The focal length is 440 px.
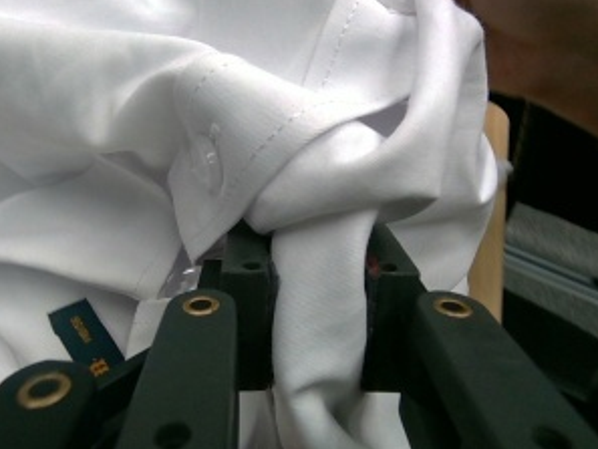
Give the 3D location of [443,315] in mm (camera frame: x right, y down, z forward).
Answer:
(23, 14, 71)

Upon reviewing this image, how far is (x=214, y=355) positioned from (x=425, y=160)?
49mm

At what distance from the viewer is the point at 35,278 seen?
0.142m

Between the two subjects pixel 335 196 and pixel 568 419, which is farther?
pixel 335 196

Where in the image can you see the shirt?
[81,105]

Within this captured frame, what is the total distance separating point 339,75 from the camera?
87mm

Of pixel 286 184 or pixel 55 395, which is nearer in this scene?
pixel 55 395

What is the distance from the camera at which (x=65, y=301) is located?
14.4 centimetres

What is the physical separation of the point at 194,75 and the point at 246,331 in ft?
0.162

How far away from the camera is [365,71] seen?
3.41 inches

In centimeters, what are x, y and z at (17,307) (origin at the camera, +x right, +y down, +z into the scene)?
(-9.6, 2.8, 14.0)

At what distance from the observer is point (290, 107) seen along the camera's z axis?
0.078m

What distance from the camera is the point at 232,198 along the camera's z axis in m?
0.085

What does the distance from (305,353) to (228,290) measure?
0.057 feet

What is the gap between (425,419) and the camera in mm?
72

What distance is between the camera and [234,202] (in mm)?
85

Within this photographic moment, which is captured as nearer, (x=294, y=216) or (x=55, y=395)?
(x=55, y=395)

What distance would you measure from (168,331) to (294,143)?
1.51 inches
